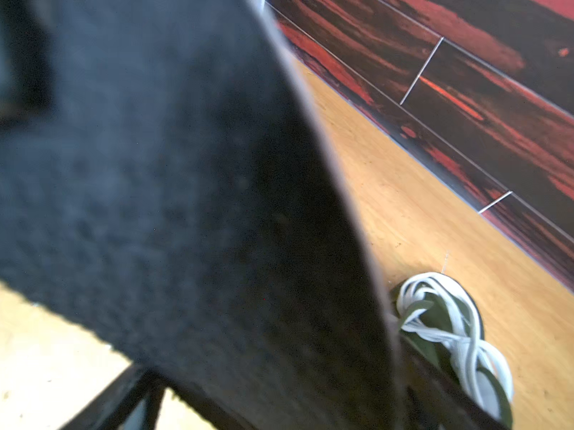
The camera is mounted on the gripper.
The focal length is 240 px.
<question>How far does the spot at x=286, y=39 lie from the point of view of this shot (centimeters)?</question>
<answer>About 60.2 cm</answer>
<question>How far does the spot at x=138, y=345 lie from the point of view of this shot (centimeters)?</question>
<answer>About 6.6 cm</answer>
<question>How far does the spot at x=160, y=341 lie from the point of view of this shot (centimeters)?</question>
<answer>About 6.2 cm</answer>
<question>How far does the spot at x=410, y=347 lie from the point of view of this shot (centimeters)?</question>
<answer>About 7.9 cm</answer>
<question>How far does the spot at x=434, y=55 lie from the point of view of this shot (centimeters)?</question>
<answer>About 40.8 cm</answer>
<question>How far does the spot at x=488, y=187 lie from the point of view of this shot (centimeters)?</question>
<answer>About 42.3 cm</answer>
